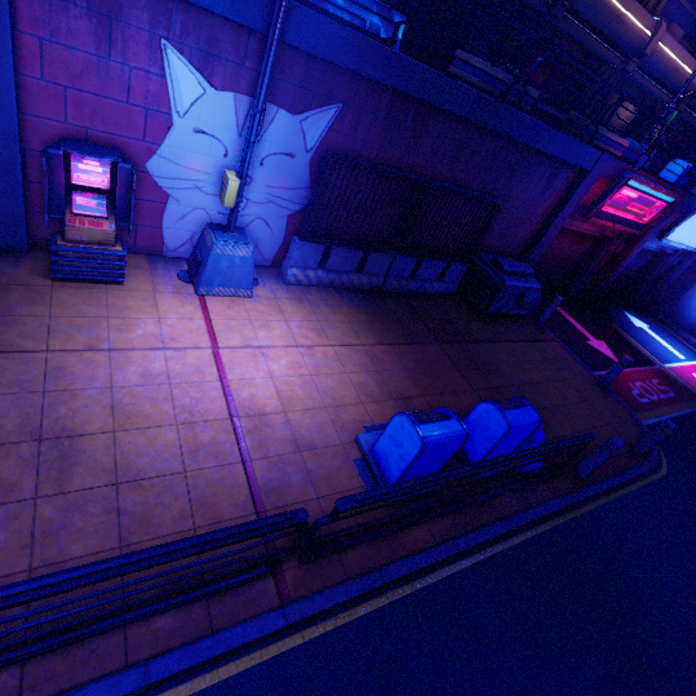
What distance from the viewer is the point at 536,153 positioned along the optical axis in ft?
32.3

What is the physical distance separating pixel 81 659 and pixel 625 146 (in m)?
14.7

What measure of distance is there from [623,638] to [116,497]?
685cm

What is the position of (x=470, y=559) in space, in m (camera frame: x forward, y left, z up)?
(5.85, -1.72, -2.93)

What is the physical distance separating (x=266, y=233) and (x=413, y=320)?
3872 millimetres

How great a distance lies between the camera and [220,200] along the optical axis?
301 inches

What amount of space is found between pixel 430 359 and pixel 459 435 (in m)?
3.33

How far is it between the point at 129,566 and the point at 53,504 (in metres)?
1.87

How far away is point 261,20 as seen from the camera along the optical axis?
5.70m

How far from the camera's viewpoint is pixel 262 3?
5566 millimetres

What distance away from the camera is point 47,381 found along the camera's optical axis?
531cm

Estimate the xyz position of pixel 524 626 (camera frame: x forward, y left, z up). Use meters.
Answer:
(5.42, -2.29, -3.57)

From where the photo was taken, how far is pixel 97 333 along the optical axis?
6115 mm

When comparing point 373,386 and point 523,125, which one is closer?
point 373,386

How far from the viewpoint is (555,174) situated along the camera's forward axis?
34.9 ft

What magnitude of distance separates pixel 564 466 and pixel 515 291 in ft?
15.8

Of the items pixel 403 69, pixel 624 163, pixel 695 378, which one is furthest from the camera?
pixel 695 378

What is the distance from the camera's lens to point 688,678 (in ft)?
18.8

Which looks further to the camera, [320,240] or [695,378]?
[695,378]

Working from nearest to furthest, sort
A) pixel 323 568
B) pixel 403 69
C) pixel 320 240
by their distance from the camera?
pixel 323 568, pixel 403 69, pixel 320 240

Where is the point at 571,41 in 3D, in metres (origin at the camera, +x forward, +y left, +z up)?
(14.61, -8.39, 11.48)

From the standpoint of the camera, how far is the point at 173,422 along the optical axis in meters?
5.52

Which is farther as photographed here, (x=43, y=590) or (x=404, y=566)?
(x=404, y=566)
